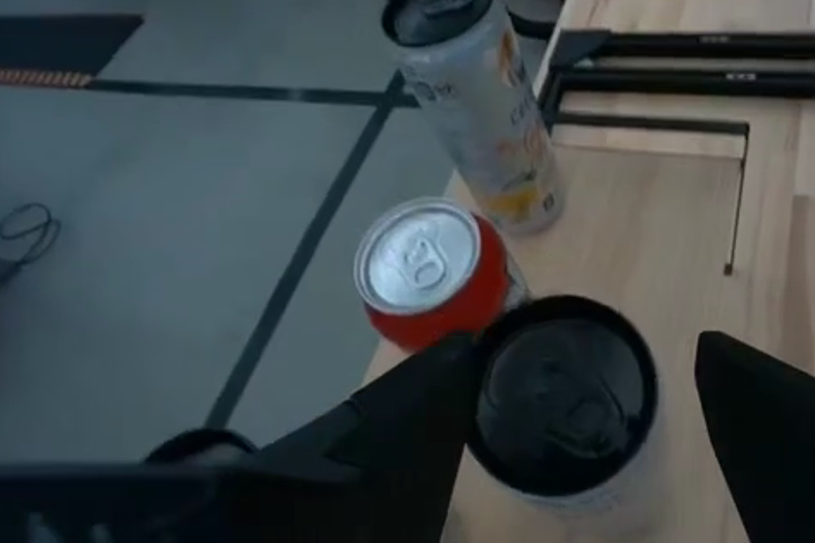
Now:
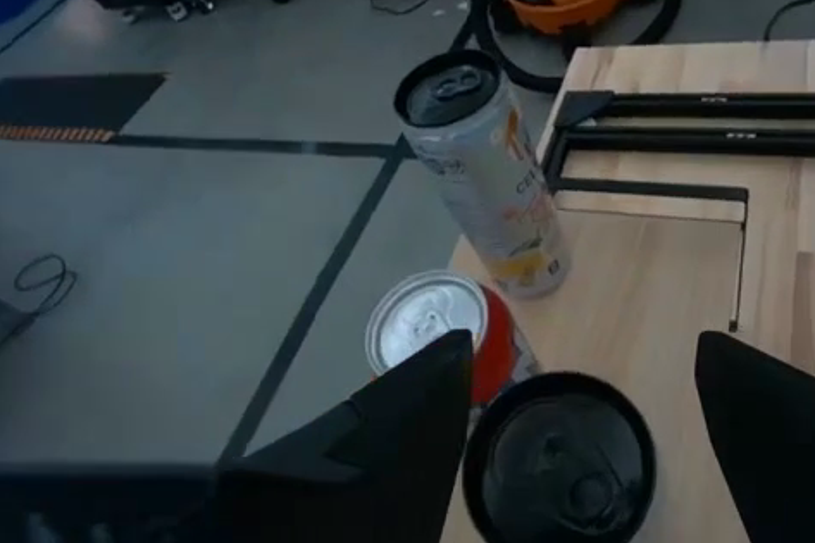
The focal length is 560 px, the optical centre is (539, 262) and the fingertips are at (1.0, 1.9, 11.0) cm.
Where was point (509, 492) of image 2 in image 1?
[504, 415]
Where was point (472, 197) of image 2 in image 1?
[465, 125]
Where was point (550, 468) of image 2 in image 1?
[547, 390]
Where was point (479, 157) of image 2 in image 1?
[472, 81]
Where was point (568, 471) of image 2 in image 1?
[566, 394]
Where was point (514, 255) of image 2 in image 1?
[508, 190]
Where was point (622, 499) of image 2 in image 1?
[622, 422]
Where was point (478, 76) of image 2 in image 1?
out of view
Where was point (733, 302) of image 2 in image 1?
[730, 239]
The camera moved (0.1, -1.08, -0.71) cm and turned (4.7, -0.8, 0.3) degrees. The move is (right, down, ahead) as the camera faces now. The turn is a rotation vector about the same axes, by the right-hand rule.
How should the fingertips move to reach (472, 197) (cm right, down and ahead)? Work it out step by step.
Match in image 1: (465, 125)
Lens distortion: small
With the camera's turn undone = (465, 125) rotated by (-4.7, 0.8, -0.3) degrees = (474, 173)
Disparity in y = 173 − 197 = -24 px
Pixels from centre = 173 − 262 = -89 px
Depth = (focal length × move down − pixels from centre × move ahead) / disparity = (560 × (-1.08) − (-89) × (-0.71)) / (-24) = (-604.8 − 63.19) / (-24) = -667.99 / (-24) = 27.8 cm
Right of the camera = (x − centre x) × depth / focal length = (472 − 539) × 27.8 / 560 = -3.3 cm
Down from the camera = (y − centre y) × depth / focal length = (197 − 262) × 27.8 / 560 = -3.2 cm
From the fingertips = (right, down, depth) − fingertips = (-3.3, -3.2, 27.8) − (1.0, 1.9, 11.0) = (-4.3, -5.1, 16.8) cm
Is that point where the fingertips would close? no
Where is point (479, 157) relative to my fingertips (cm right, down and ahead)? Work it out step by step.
Match in image 1: (472, 81)
Lens distortion: small
With the camera's turn undone = (472, 81) rotated by (-4.7, 0.8, -0.3) degrees = (481, 131)
Disparity in y = 131 − 157 = -26 px
Pixels from centre = 131 − 262 = -131 px
Depth = (focal length × move down − pixels from centre × move ahead) / disparity = (560 × (-1.08) − (-131) × (-0.71)) / (-26) = (-604.8 − 93.01) / (-26) = -697.81 / (-26) = 26.8 cm
Right of the camera = (x − centre x) × depth / focal length = (479 − 539) × 26.8 / 560 = -2.9 cm
Down from the camera = (y − centre y) × depth / focal length = (157 − 262) × 26.8 / 560 = -5.0 cm
From the fingertips = (right, down, depth) − fingertips = (-2.9, -5.0, 26.8) − (1.0, 1.9, 11.0) = (-3.9, -6.9, 15.8) cm
Is that point where the fingertips would close? no
